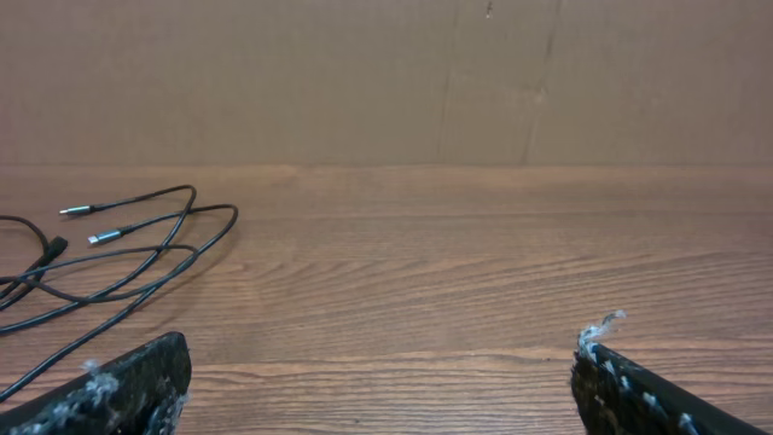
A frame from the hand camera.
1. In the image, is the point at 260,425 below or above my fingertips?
below
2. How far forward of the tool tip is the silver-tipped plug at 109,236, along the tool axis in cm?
approximately 29.6 cm
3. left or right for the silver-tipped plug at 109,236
left
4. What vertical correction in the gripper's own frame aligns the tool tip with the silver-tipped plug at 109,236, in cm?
12.9 cm down
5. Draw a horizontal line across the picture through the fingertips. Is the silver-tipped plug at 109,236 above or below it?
above
